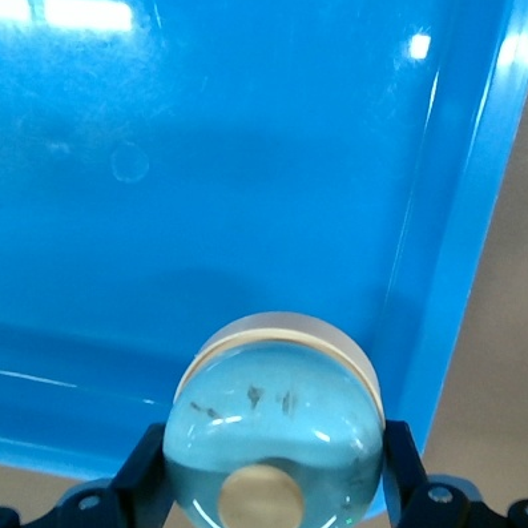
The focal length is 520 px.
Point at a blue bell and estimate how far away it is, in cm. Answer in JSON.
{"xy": [275, 447], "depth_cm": 12.1}
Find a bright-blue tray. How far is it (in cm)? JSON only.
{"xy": [217, 136], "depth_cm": 20.2}
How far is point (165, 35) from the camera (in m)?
0.193
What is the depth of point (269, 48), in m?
0.192
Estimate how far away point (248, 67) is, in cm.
19.4
